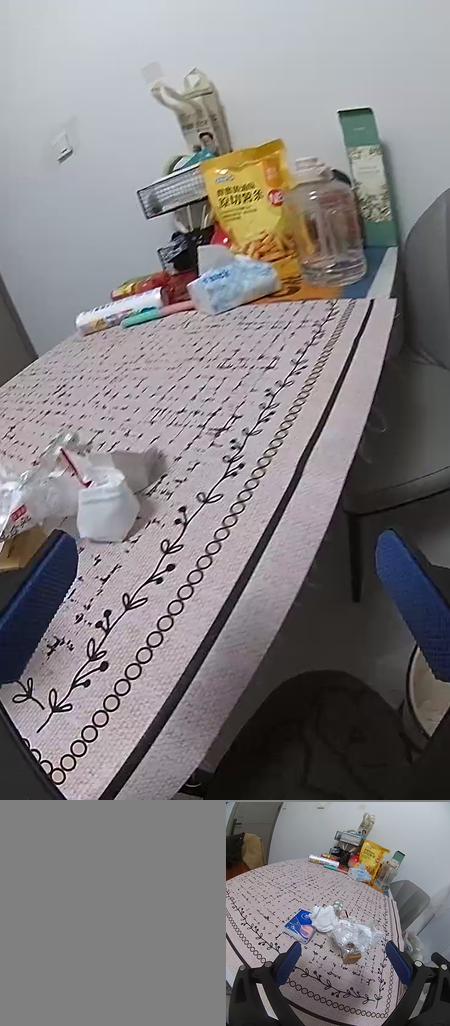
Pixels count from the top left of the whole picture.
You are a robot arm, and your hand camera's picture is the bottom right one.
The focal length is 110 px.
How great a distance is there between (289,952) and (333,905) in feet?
0.715

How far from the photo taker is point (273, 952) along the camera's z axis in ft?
0.517

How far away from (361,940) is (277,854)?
1817 mm

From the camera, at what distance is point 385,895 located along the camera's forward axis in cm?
60.9

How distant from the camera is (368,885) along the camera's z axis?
0.629 metres

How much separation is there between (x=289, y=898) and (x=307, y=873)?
0.230 m

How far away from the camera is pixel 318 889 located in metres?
0.376

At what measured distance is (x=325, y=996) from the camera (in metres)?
0.132

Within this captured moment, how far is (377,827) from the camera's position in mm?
729

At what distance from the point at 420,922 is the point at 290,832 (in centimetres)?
212.9

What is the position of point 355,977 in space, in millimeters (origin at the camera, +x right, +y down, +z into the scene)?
(32, 122, 175)

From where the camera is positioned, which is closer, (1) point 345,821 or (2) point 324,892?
(2) point 324,892

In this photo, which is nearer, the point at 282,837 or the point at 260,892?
the point at 260,892

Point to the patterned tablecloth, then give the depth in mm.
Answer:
(262, 898), 242 mm

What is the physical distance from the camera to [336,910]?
0.281 m

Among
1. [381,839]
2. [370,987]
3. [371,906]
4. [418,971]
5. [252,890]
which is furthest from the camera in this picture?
[381,839]

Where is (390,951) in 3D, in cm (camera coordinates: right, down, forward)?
(5.5, 4.0, 9.7)

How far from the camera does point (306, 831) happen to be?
98.6 cm
